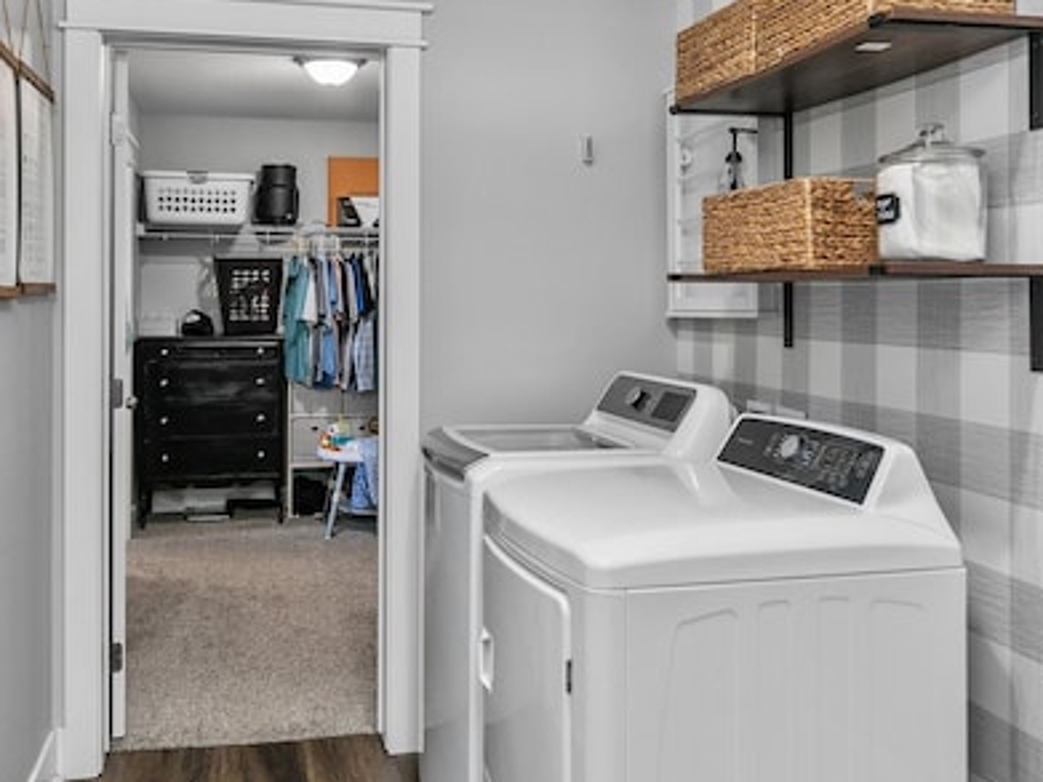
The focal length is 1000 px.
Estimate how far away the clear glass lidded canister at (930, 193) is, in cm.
167.8
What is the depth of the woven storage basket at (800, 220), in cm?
178.4
